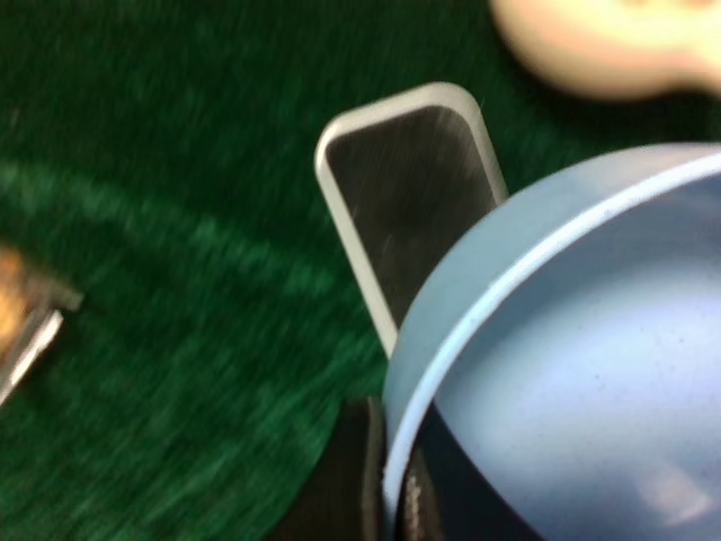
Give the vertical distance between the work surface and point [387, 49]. 0.0 centimeters
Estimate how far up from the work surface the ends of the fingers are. 14.8 centimeters
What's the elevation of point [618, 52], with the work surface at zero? 5.1 centimeters
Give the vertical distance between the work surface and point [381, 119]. 2.6 centimeters
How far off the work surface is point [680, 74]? 4.5 centimeters
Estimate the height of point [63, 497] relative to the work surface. 0.0 centimeters
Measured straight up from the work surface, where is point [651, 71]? 4.4 centimeters
